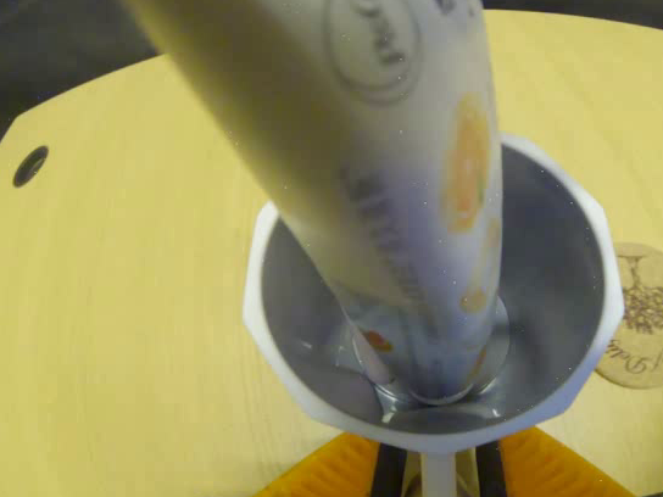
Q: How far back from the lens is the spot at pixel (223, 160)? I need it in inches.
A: 10.6 inches.
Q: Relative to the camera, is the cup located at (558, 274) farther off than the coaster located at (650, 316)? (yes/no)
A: No.
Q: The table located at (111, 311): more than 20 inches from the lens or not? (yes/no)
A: No.
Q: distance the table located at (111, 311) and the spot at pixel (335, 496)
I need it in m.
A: 0.205 meters.
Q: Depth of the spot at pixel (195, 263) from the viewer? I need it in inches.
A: 9.1 inches.
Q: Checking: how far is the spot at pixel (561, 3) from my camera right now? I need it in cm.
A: 34.8 centimeters.
